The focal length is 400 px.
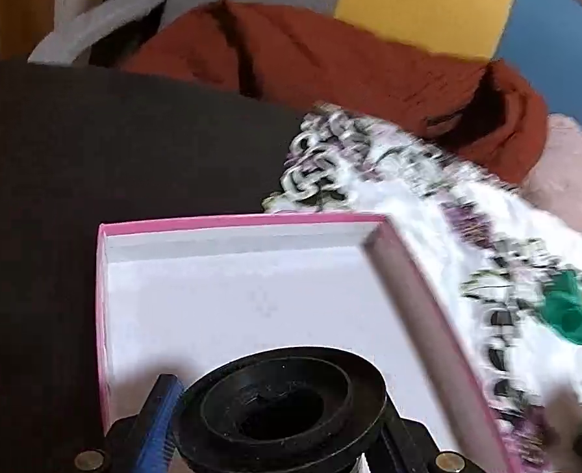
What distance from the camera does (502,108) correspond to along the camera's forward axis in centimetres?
60.6

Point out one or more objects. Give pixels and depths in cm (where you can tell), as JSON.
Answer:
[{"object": "pink-rimmed white tray", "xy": [232, 292], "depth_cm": 22.6}, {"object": "black flanged cup", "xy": [284, 435]}]

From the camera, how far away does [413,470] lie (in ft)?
0.222

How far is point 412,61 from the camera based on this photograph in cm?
68.1

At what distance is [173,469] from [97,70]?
40.3 centimetres

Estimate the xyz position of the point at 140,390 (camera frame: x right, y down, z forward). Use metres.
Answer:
(-0.072, 0.073, 0.171)

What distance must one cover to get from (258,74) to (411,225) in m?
0.377

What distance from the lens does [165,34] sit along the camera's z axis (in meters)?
0.665

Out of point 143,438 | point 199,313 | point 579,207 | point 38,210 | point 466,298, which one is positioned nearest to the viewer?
point 143,438

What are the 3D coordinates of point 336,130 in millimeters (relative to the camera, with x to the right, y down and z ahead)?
(44, -102, 375)

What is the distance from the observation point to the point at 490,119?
0.624 meters

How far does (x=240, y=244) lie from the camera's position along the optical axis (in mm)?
241

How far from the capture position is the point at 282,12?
65.3 cm

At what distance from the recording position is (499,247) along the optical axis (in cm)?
34.6

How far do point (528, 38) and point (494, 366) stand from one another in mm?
874

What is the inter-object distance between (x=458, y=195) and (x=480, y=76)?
42.7 cm

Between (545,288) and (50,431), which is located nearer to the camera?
(50,431)

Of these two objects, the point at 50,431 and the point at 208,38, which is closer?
the point at 50,431
